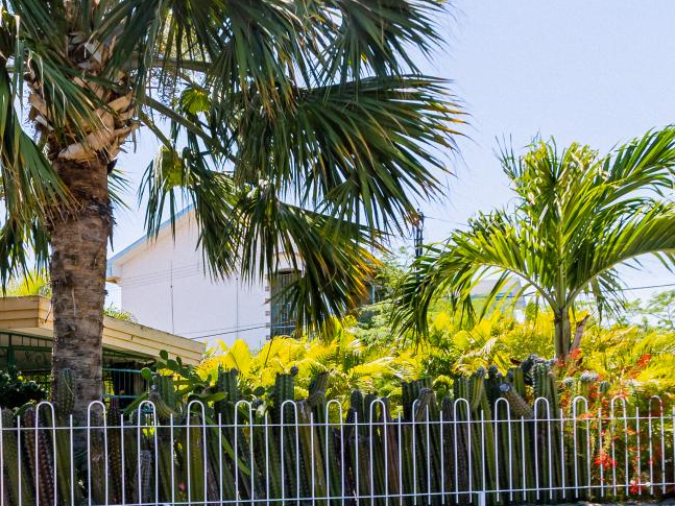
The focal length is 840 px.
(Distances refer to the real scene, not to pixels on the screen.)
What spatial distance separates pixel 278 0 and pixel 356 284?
95.9 inches

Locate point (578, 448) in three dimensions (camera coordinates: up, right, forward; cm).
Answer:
(-152, 180, 675)

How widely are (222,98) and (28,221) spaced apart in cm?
163

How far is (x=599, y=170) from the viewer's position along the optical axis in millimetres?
7682

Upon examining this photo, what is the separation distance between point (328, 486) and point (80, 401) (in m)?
1.86

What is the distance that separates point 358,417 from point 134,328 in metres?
8.00

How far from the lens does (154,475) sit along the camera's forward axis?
17.5 feet

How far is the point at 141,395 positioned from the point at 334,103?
2.48 meters

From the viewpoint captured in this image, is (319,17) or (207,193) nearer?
(319,17)

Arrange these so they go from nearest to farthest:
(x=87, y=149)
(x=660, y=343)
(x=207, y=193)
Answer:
(x=87, y=149) → (x=207, y=193) → (x=660, y=343)

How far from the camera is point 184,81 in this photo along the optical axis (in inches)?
256

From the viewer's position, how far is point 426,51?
6651 mm

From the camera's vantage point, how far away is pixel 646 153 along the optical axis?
7675 millimetres

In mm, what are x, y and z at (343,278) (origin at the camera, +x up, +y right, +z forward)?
(-218, 27, 6899)

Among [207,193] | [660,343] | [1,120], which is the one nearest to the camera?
[1,120]

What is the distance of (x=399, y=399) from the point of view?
676 centimetres

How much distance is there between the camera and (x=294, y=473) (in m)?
5.82

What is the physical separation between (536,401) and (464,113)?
2201 millimetres

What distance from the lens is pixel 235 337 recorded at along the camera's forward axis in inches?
784

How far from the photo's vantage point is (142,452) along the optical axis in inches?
210

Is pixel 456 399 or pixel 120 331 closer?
pixel 456 399

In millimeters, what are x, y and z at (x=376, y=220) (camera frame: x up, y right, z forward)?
(214, 253, 6540)

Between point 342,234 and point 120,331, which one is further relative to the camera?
point 120,331
